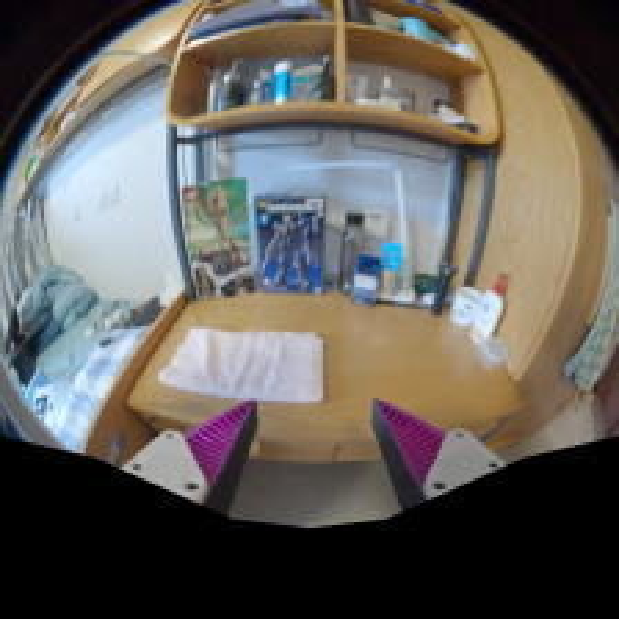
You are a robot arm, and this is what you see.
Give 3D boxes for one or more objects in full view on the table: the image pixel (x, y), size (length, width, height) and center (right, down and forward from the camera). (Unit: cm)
white towel: [216, 363]; [35.4, 19.1, 1.8]; [-14.8, 11.7, 51.1] cm

